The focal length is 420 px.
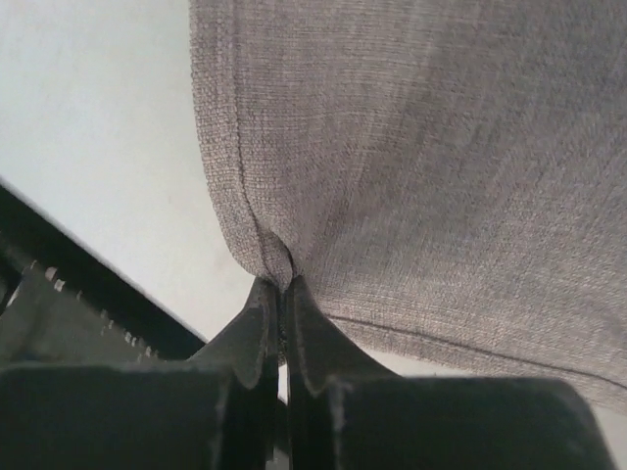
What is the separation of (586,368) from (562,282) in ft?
0.13

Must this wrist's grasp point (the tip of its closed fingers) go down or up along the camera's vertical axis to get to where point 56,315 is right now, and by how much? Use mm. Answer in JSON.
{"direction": "down", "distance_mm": 21}

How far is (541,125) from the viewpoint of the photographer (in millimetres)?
116

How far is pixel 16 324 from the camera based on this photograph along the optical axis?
0.20 metres

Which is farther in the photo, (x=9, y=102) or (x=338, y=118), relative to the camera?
(x=9, y=102)

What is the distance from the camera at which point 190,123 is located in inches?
5.33

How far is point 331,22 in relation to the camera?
0.11m

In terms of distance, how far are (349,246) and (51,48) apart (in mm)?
116

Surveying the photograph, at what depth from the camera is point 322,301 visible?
15.0 cm

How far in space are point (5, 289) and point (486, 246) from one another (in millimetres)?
197

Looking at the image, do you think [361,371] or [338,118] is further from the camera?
[338,118]

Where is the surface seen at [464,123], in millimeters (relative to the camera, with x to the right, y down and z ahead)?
(41, -30, 117)

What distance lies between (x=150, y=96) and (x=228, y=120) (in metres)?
0.03

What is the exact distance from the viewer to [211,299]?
0.562ft

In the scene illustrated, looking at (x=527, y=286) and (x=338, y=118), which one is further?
(x=527, y=286)

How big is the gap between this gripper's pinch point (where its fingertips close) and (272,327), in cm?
5.0

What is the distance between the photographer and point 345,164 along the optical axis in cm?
12.6

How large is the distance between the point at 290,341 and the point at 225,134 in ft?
0.21

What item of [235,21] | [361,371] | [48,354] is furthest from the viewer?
[48,354]

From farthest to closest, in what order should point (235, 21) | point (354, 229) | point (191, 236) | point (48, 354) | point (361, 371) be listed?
point (48, 354), point (191, 236), point (354, 229), point (235, 21), point (361, 371)

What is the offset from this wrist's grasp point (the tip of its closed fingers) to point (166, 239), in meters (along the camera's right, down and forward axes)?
(-0.046, -0.015, 0.011)

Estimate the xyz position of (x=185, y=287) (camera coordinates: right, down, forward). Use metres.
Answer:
(-0.053, 0.021, 0.170)

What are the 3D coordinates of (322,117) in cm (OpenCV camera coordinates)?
(0.2, -3.3, 11.9)

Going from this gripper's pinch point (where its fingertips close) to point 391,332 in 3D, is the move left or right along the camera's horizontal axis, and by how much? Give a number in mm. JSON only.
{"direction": "right", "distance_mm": 40}

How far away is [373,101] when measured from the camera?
117 mm

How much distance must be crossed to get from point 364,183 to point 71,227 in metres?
0.12

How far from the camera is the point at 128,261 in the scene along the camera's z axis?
169mm
